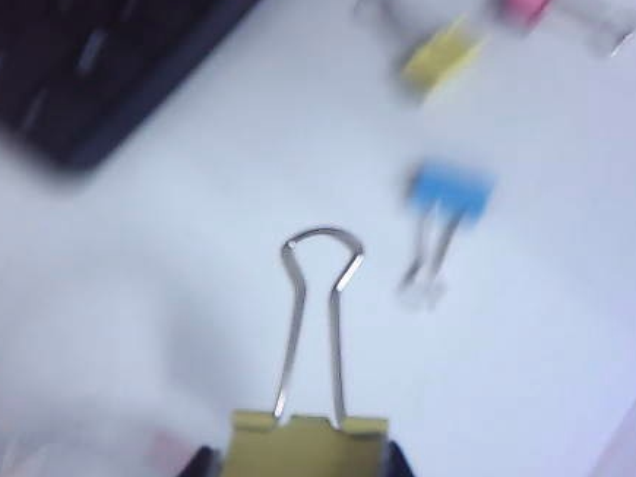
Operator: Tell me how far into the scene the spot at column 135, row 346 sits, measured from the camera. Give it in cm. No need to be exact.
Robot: 23 cm.
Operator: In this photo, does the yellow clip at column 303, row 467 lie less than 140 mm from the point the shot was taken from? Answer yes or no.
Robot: Yes
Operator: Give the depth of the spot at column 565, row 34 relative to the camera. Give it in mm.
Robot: It's about 238 mm away.
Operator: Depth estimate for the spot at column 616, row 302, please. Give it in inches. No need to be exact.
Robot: About 9 in from the camera.
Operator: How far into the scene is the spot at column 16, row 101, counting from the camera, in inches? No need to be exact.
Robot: Looks like 9 in.
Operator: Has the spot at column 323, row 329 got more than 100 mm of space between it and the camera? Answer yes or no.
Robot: Yes
